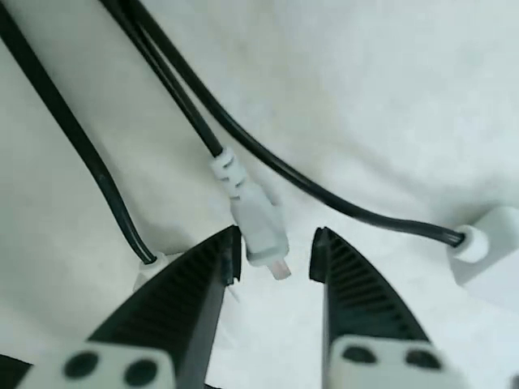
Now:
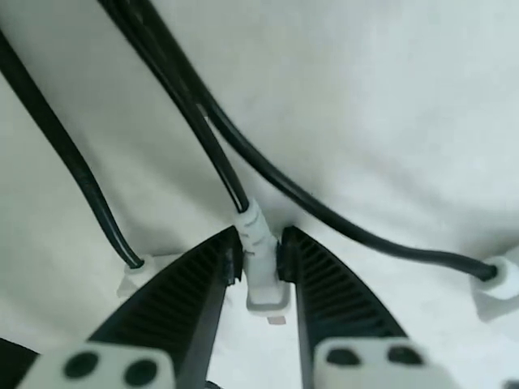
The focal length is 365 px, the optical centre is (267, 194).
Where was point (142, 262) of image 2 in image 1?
[155, 257]
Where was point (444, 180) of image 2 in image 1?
[416, 162]
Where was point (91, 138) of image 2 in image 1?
[111, 144]
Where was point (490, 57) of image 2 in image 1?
[440, 54]
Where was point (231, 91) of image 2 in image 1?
[231, 95]
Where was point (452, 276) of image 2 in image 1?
[434, 253]
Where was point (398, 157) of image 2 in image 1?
[375, 145]
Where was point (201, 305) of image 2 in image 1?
on the gripper
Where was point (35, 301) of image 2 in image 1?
[53, 307]
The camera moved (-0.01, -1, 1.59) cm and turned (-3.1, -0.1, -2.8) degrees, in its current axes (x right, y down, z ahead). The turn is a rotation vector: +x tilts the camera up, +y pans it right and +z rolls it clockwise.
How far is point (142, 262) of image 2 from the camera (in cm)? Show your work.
Same point in image 1: (155, 257)
Lens distortion: small
Without the rotation = (155, 257) rotated by (3.1, 0.1, 2.8) degrees = (154, 231)
Disparity in y = 231 - 262 = -31 px
Pixels from centre = 231 - 194 = 37 px
Depth = (focal length · move down - pixels from centre · move ahead) / disparity = (365 · (-1) - 37 · 1.59) / (-31) = (-365 - 58.83) / (-31) = -423.83 / (-31) = 13.7 cm
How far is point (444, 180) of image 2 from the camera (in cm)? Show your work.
Same point in image 1: (416, 162)
Lens distortion: small
Without the rotation = (416, 162) rotated by (3.1, 0.1, 2.8) degrees = (419, 149)
Disparity in y = 149 - 180 = -31 px
Pixels from centre = 149 - 194 = -45 px
Depth = (focal length · move down - pixels from centre · move ahead) / disparity = (365 · (-1) - (-45) · 1.59) / (-31) = (-365 - (-71.55)) / (-31) = -293.45 / (-31) = 9.5 cm
